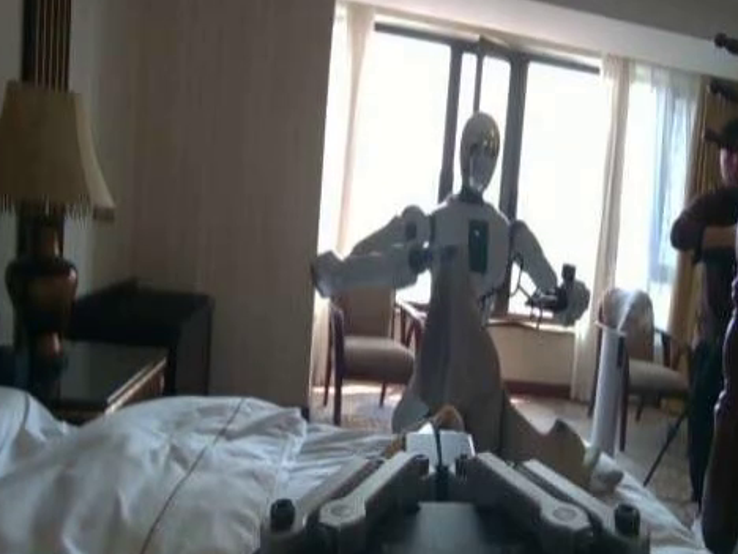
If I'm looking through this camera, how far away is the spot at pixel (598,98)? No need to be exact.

roughly 468 cm

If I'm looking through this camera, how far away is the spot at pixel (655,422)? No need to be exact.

roughly 436 cm

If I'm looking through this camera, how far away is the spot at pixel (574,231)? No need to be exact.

roughly 473 cm

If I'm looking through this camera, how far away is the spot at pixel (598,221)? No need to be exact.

roughly 457 cm

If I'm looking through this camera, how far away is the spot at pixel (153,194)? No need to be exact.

roughly 328 cm

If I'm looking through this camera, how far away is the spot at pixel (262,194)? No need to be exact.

roughly 337 cm

